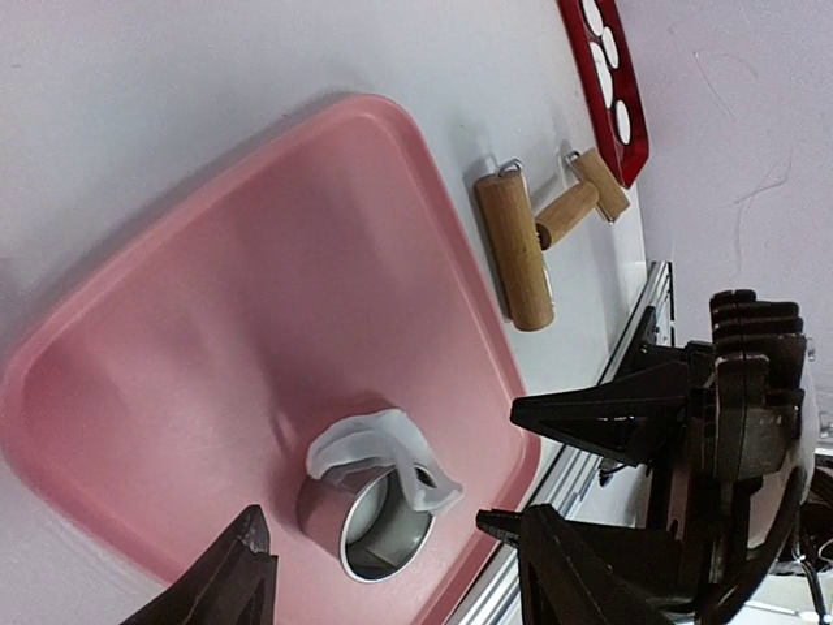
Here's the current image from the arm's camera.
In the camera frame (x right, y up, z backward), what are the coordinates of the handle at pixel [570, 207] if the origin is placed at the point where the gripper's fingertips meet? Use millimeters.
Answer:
(122, 123, -214)
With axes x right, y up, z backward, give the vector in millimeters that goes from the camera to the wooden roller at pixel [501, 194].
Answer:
(57, 64, -251)
